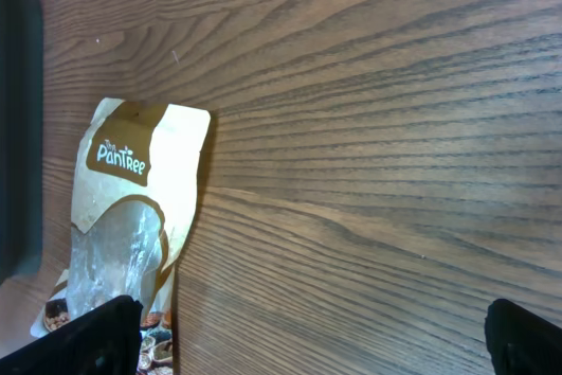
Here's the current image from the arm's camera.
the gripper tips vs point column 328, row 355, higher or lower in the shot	higher
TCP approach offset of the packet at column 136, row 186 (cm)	16.4
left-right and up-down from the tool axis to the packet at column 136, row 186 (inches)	5.6 left, 1.4 down
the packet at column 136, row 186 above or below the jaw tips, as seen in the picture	above
